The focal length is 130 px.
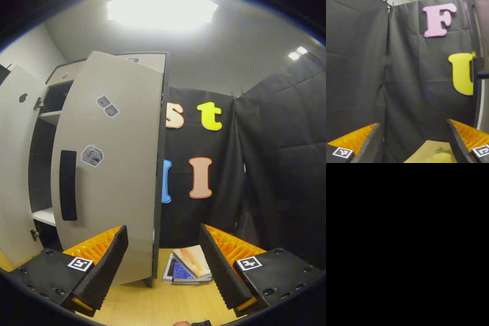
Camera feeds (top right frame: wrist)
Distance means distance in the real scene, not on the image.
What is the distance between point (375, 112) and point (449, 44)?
81.7 cm

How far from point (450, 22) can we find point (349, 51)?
2.688ft

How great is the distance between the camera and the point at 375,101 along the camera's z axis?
3.040 feet

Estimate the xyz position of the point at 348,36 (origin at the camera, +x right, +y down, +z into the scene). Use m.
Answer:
(-0.415, -0.332, 0.741)

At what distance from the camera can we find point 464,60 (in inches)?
32.64

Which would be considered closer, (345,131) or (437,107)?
(345,131)

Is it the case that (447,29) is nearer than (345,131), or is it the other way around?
(345,131)

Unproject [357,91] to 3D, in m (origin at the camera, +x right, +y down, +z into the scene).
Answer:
(-0.340, 0.084, 0.811)

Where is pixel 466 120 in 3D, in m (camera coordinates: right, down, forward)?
(0.430, 0.347, 0.824)

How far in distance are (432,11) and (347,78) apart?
0.929m

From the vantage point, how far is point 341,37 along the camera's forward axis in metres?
0.698

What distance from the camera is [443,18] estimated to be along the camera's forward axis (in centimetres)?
88.7

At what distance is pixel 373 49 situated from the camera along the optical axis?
0.937 meters

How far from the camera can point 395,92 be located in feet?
3.269

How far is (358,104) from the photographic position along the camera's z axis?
80.8 centimetres

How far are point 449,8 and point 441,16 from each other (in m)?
0.118

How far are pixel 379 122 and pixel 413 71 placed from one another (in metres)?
0.534

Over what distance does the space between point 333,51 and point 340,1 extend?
0.444 meters

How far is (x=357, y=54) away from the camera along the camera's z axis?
32.01 inches

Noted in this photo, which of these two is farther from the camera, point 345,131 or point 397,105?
point 397,105

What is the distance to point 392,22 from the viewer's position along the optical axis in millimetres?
1053
